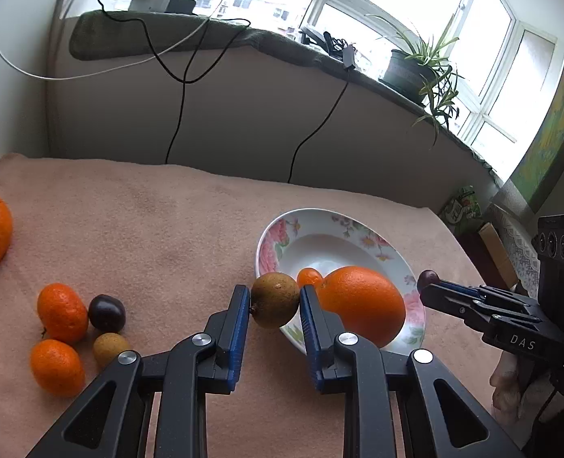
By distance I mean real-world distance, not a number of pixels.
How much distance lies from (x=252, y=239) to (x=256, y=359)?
0.118m

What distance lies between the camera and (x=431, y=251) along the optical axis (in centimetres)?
36.9

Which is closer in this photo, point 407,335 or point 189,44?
point 407,335

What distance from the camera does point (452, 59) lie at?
1060mm

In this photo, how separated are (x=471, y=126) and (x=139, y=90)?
7.406 ft

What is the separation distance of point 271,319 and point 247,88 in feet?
1.193

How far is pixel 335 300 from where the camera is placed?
0.510 feet

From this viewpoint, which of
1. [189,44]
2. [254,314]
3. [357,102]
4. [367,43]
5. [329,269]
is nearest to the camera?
[254,314]

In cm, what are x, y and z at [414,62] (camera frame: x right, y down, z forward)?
(31.1, -38.5, 42.3)

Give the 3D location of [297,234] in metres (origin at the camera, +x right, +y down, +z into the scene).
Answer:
(0.015, 0.006, 0.241)

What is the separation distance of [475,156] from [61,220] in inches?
39.94

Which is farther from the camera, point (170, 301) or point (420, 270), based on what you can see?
point (420, 270)

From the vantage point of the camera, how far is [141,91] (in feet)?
0.986

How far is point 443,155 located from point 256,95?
0.567m

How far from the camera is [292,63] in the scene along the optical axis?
0.344m

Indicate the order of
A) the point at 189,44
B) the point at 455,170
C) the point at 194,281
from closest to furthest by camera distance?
the point at 194,281, the point at 189,44, the point at 455,170

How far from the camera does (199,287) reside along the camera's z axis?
184 millimetres

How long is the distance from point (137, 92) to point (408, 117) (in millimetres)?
548

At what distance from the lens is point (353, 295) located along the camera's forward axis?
153 millimetres

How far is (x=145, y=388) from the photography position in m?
0.059

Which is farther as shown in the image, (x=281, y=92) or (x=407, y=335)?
(x=281, y=92)

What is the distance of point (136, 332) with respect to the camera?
0.138 metres

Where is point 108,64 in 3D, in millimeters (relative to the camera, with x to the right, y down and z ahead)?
(-266, -256, 250)
